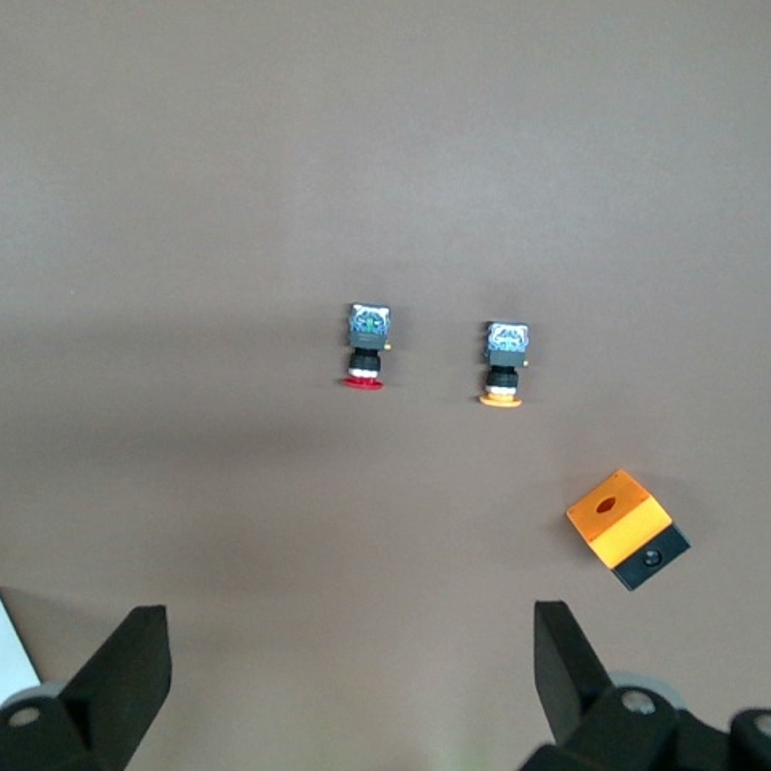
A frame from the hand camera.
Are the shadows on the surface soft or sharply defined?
Mostly soft
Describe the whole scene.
A plain grey-beige surface holds two small push-button parts, one with a red cap and one with a yellow cap. To their lower right is an orange-yellow and black box with a hole in it. Black gripper fingers reach in from the bottom corners, and the edge of something white shows at the lower left.
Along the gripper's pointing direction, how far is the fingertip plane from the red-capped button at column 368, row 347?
The gripper's remaining advance to be level with the red-capped button at column 368, row 347 is 406mm.
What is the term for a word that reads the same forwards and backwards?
A palindrome
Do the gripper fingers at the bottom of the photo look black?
Yes, they are black.
